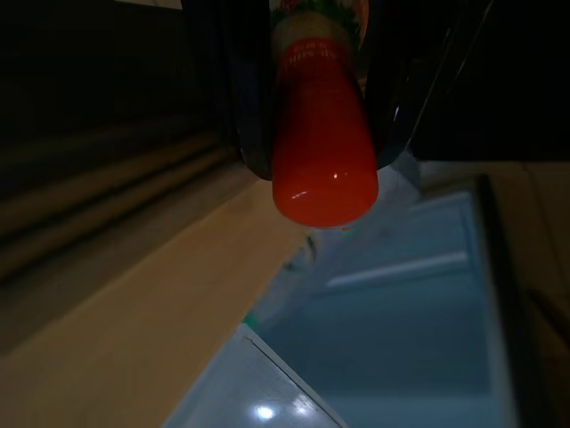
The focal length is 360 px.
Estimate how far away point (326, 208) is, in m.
0.074
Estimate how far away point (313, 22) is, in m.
0.095
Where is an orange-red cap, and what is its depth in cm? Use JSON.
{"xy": [325, 182], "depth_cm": 7.0}
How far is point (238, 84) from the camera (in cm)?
6.5
